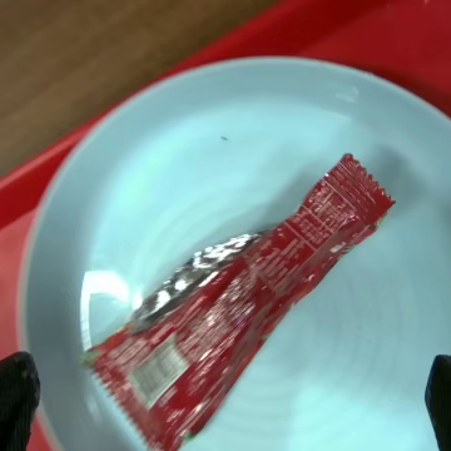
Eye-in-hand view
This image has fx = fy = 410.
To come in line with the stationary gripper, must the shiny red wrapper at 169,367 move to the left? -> No.
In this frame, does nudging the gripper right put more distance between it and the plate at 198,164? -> Yes.
